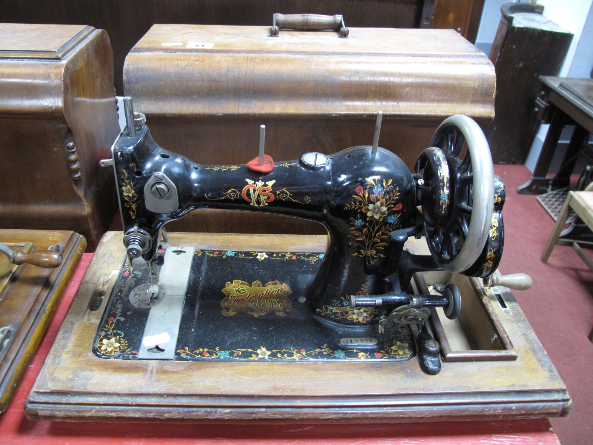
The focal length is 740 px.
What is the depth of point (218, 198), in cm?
75.2
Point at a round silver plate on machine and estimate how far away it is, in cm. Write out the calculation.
Pixel: (146, 295)
Edges: (130, 298), (164, 293)
Apparent size = √((164 − 130)² + (298 − 293)²) = 34 px
Real size ≈ 3.8 cm
Distance = focal length × real size ÷ apparent size = 740 × 3.8 ÷ 34 = 82.7 cm
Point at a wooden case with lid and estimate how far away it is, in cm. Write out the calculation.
Pixel: (299, 95)
Edges: (136, 107), (494, 83)
Apparent size = √((494 − 136)² + (107 − 83)²) = 359 px
Real size ≈ 45.4 cm
Distance = focal length × real size ÷ apparent size = 740 × 45.4 ÷ 359 = 93.6 cm
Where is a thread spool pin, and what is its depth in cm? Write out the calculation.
Pixel: (376, 134)
Edges: (372, 159), (380, 110)
Apparent size = √((380 − 372)² + (159 − 110)²) = 50 px
Real size ≈ 4.8 cm
Distance = focal length × real size ÷ apparent size = 740 × 4.8 ÷ 50 = 71.0 cm
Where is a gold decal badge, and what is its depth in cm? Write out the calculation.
Pixel: (256, 298)
Edges: (222, 298), (290, 299)
Apparent size = √((290 − 222)² + (299 − 298)²) = 68 px
Real size ≈ 7.6 cm
Distance = focal length × real size ÷ apparent size = 740 × 7.6 ÷ 68 = 82.7 cm
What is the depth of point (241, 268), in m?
0.868
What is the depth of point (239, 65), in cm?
92.0
